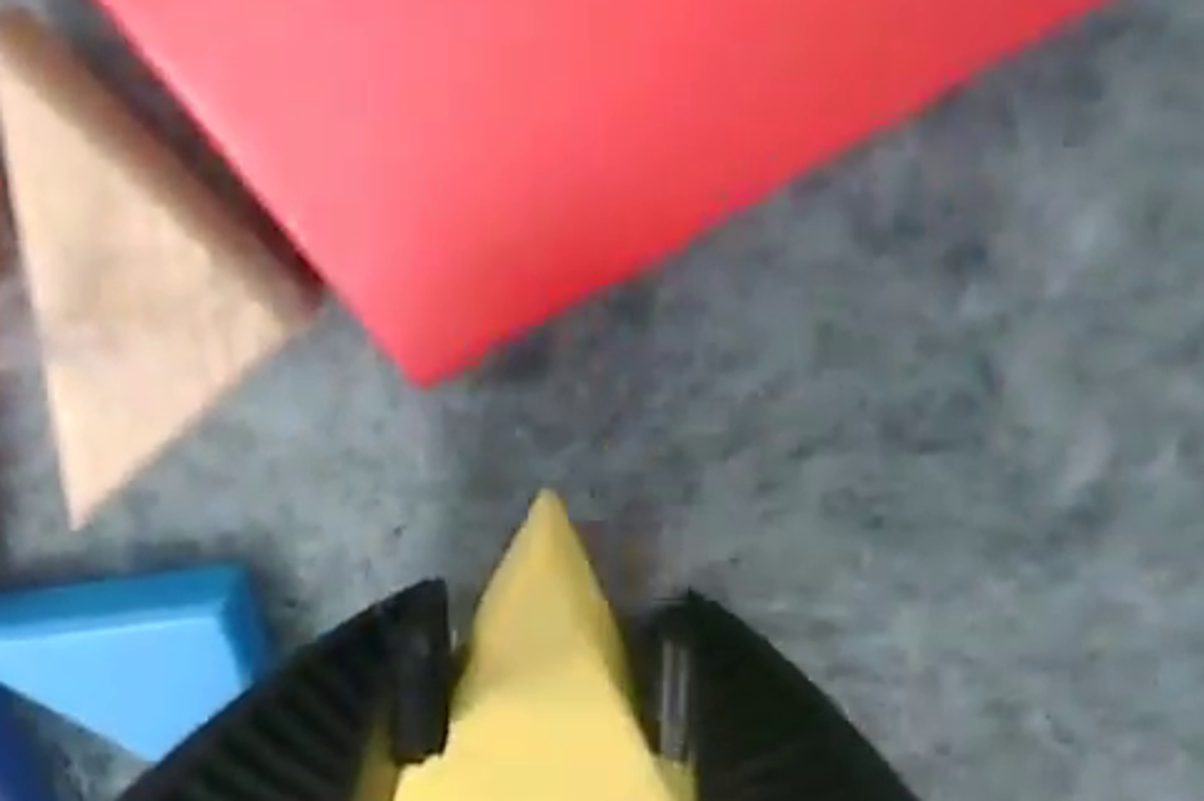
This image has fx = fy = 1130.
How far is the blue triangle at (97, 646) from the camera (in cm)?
12.6
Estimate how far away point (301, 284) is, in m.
0.103
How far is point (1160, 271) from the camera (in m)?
0.101
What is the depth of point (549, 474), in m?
0.115
